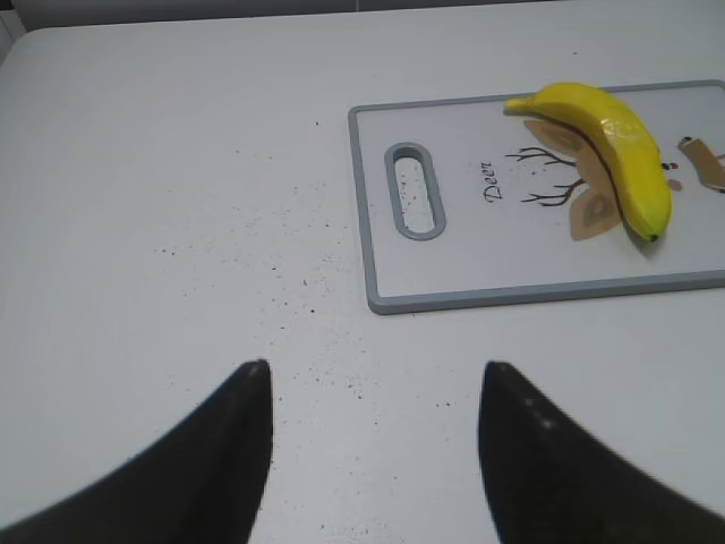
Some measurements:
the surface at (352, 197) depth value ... 18 inches
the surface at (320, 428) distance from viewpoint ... 14 inches
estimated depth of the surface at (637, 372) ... 14 inches
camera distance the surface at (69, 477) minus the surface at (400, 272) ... -3 inches
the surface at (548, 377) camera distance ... 14 inches
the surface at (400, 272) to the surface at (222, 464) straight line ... 13 inches
